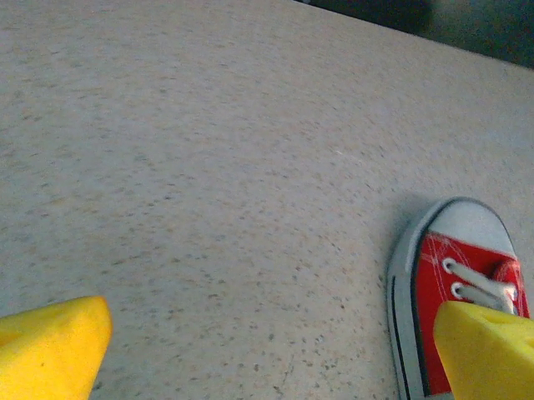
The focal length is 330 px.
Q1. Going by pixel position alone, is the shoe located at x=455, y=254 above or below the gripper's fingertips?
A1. Above.

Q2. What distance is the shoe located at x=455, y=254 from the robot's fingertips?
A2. Approx. 17.7 cm.

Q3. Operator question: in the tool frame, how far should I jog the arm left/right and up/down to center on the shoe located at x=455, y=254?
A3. Right by 12.4 cm, down by 5.9 cm.

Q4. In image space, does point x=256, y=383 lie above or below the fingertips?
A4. Below.

